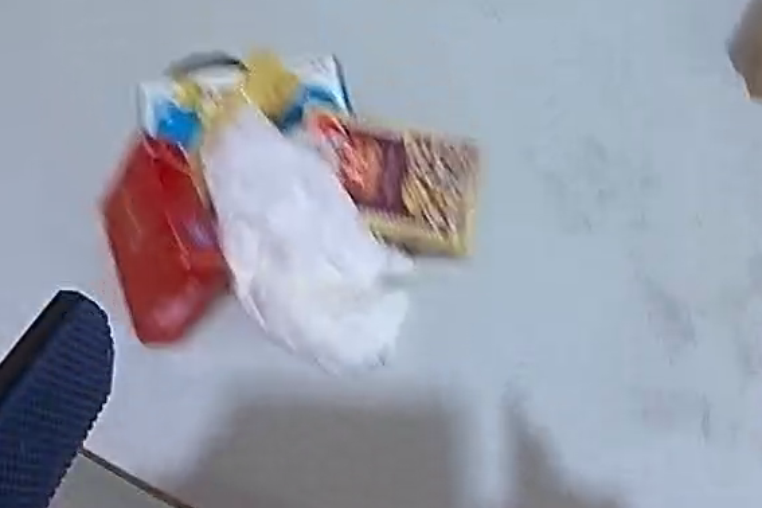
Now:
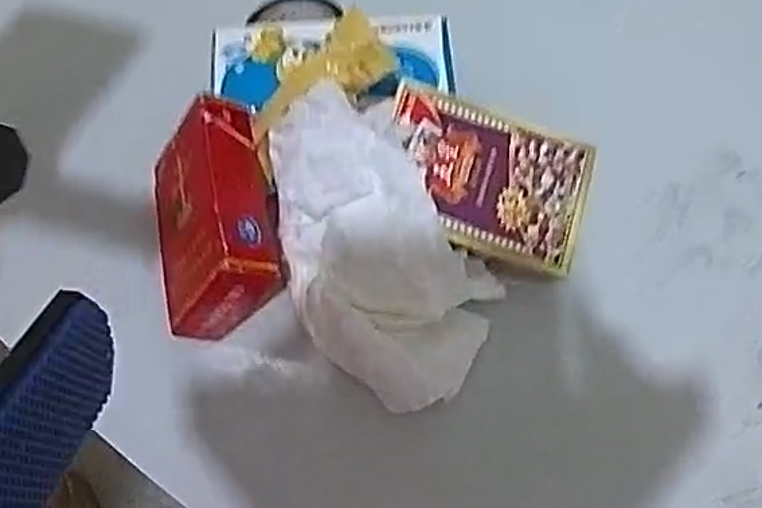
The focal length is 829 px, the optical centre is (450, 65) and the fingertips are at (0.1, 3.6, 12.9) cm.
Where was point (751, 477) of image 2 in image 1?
[662, 394]
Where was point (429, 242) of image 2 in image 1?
[351, 230]
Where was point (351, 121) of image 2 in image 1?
[274, 140]
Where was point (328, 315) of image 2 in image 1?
[271, 300]
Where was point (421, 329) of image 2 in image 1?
[353, 301]
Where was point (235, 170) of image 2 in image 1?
[177, 193]
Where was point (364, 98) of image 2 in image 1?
[281, 122]
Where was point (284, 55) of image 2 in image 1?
[203, 102]
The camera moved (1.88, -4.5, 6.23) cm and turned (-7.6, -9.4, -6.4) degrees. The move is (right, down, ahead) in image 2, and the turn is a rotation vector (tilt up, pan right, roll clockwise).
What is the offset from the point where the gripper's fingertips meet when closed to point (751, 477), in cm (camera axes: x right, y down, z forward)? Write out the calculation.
Match in image 1: (662, 394)
Lens distortion: too large to triangulate
Depth ~ 27.3 cm
Right of the camera ~ 11.5 cm
Down from the camera ~ 15.7 cm
Offset = (right, down, depth) - fingertips = (11.5, 15.7, 27.3) - (0.1, 3.6, 12.9) = (11.4, 12.1, 14.4) cm
Is that point where the fingertips would close? no
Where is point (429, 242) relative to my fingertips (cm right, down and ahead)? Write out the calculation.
Match in image 1: (351, 230)
Lens distortion: small
Corrected for the turn = (351, 230) rotated by (7.6, 9.4, 6.4) degrees = (477, 113)
Parallax in y = 113 - 242 = -129 px
Pixels from centre = 113 - 65 = 48 px
Depth = (focal length * move down - pixels from centre * move ahead) / parallax = (829 * (-4.5) - 48 * 6.23) / (-129) = (-3730.5 - 299.04) / (-129) = -4029.54 / (-129) = 31.2 cm
Right of the camera = (x - centre x) * depth / focal length = (429 - 450) * 31.2 / 829 = -0.8 cm
Down from the camera = (y - centre y) * depth / focal length = (242 - 65) * 31.2 / 829 = 6.7 cm
Offset = (right, down, depth) - fingertips = (-0.8, 6.7, 31.2) - (0.1, 3.6, 12.9) = (-0.9, 3.1, 18.3) cm
Is that point where the fingertips would close? no
